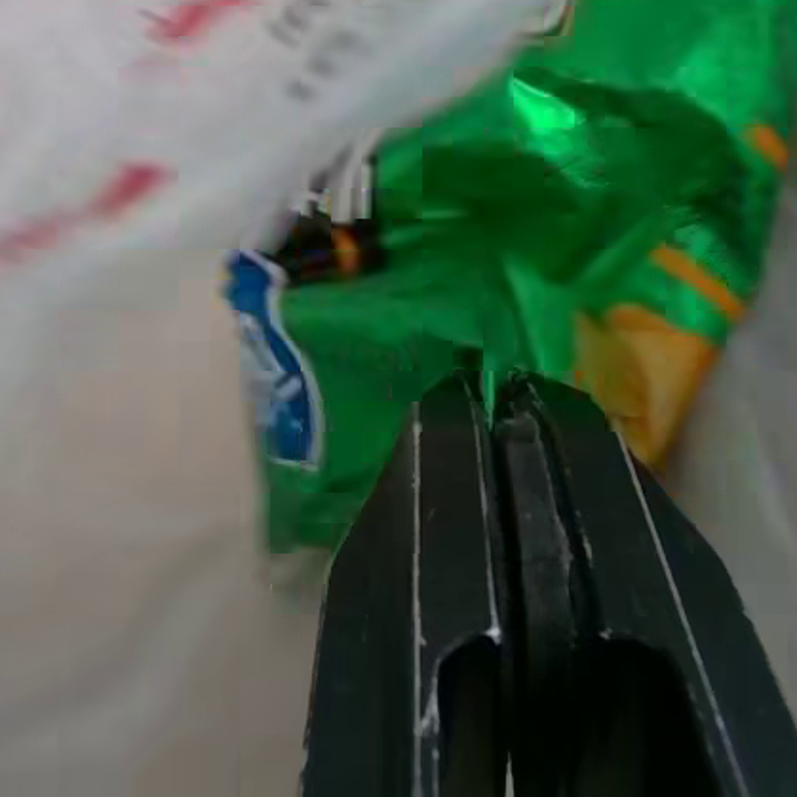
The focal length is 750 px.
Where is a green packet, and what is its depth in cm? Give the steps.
Position in the image: (567, 227)
Edge pixels: (464, 100), (695, 387)
Apparent span = √((695 − 464)² + (387 − 100)²) = 368 px
True span ≈ 5.5 cm
Depth = focal length × true span ÷ apparent span = 750 × 5.5 ÷ 368 = 11.2 cm
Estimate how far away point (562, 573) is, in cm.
6.2
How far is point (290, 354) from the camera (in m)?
0.123
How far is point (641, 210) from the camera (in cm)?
10.9
